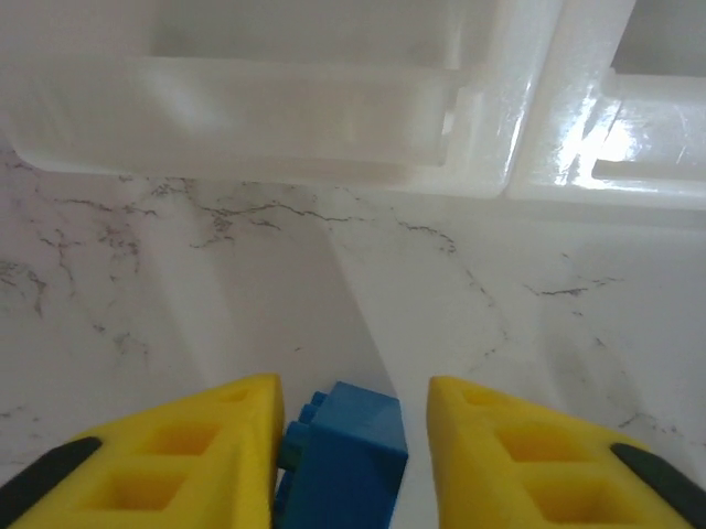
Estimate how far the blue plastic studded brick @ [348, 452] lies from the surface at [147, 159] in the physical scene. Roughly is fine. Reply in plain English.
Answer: Around 8 cm.
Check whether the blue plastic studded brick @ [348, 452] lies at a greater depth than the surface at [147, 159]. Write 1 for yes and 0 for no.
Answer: 0
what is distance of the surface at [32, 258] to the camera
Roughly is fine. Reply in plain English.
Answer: 14 cm from the camera.
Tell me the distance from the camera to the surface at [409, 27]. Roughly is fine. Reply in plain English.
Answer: It's 13 cm away.
